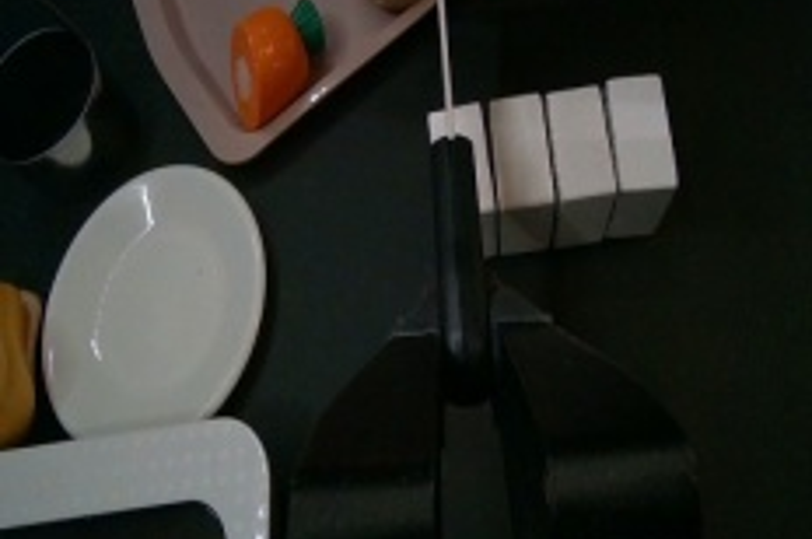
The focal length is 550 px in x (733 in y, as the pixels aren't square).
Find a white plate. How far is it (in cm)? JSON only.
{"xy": [155, 309], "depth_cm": 25.6}
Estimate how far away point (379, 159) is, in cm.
27.7
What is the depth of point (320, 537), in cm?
7.1
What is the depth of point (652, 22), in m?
0.29
